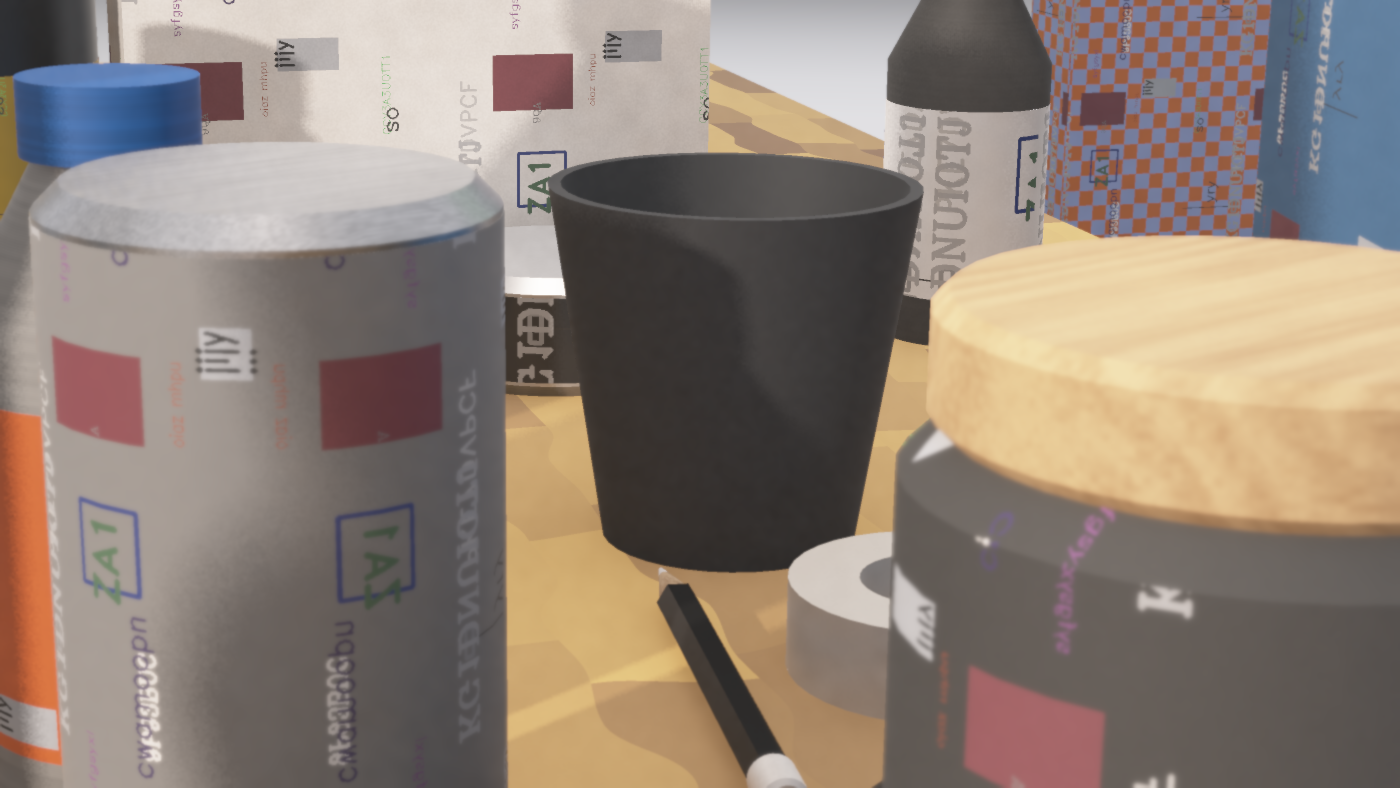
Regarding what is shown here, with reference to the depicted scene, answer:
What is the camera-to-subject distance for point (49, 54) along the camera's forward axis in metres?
0.50

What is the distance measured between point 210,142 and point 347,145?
1.204ft

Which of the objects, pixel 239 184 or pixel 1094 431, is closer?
pixel 1094 431

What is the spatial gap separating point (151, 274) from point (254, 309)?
0.01 metres

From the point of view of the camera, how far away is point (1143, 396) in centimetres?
22.0

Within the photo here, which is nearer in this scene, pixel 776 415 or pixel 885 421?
pixel 776 415

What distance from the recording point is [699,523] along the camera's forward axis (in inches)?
20.77

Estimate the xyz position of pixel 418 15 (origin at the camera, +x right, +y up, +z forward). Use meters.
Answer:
(-0.087, 0.117, 0.718)

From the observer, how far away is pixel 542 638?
1.610ft

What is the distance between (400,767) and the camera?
0.33 meters

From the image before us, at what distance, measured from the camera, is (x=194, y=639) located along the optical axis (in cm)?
31.3

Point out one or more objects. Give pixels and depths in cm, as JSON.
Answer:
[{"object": "pencil", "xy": [725, 689], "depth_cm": 44.3}]

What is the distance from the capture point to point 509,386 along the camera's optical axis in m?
0.67

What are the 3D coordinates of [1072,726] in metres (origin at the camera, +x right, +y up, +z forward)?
(0.037, -0.033, 0.229)

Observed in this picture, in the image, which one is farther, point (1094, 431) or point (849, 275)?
point (849, 275)

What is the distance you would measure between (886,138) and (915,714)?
507 millimetres

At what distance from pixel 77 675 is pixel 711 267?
20.7 cm

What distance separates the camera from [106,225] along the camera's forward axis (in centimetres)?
30.5
